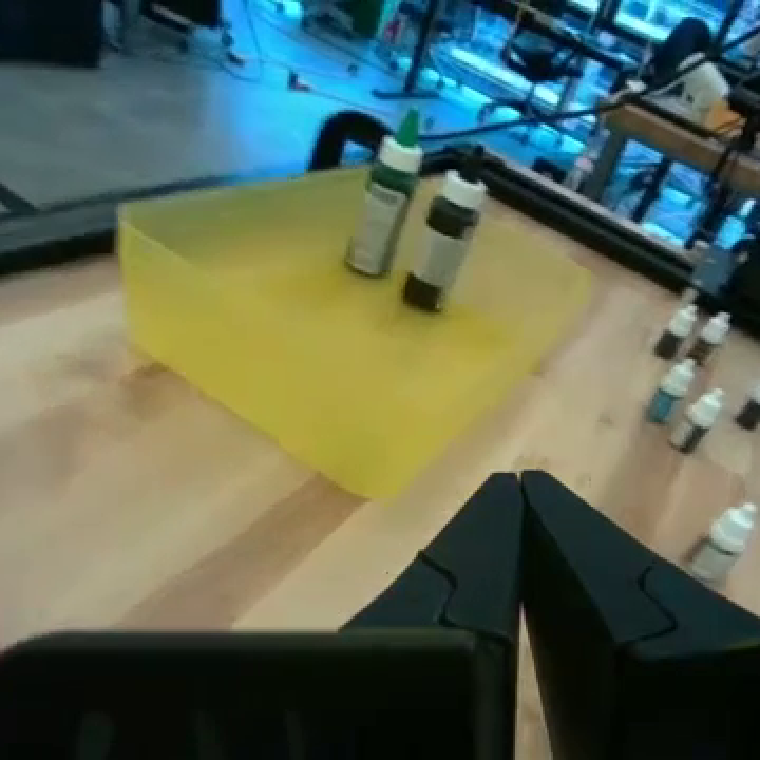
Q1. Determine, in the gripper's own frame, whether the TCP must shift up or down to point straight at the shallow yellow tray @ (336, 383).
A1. down

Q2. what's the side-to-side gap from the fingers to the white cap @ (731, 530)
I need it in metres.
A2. right: 0.128 metres

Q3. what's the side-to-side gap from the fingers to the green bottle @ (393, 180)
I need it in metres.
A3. left: 0.057 metres

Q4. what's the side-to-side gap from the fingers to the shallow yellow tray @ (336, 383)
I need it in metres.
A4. left: 0.065 metres

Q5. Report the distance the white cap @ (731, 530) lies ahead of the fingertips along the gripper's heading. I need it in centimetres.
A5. 20.7 centimetres

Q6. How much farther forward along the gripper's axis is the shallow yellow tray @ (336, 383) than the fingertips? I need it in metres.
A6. 0.184 metres

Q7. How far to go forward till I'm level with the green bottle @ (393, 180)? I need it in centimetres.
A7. 39.1 centimetres

